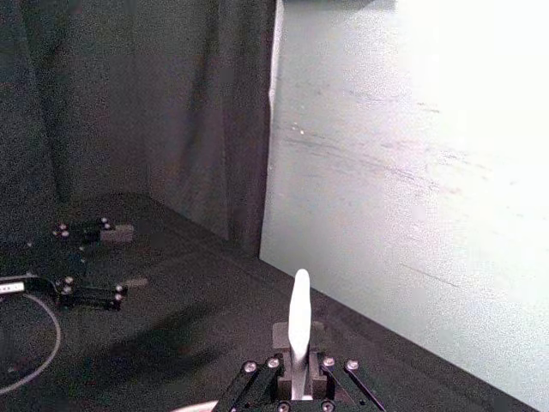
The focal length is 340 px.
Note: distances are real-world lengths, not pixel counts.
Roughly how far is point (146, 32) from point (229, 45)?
187 mm

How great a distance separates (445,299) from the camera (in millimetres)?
704

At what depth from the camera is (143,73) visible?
0.741 meters

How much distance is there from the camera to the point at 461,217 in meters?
0.650

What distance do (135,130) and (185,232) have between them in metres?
0.292

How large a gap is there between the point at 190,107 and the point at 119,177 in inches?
9.44

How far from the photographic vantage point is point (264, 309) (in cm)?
46.7

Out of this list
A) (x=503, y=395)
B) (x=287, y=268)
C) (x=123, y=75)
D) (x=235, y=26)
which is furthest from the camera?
(x=287, y=268)

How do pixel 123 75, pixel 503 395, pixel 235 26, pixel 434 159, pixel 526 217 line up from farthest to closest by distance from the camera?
pixel 235 26 > pixel 123 75 > pixel 434 159 > pixel 526 217 > pixel 503 395

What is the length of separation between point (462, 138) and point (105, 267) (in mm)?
658

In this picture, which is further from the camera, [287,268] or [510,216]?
[287,268]

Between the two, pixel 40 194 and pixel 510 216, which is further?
pixel 40 194

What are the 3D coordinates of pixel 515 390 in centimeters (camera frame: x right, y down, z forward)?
(47.2, 36.1, 65.7)

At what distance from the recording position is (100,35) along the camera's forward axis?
2.189 feet

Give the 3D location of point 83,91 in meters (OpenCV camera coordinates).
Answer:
(-0.391, -0.237, 0.688)

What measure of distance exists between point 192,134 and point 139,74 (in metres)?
0.180

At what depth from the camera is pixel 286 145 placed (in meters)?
0.889

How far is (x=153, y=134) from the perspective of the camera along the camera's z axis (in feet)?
2.654

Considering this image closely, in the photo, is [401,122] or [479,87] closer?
[479,87]

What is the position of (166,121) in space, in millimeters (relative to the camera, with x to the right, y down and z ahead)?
(-257, -205, 809)

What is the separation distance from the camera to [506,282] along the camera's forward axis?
625 mm

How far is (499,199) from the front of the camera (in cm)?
60.4

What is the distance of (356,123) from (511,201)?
33.5 cm
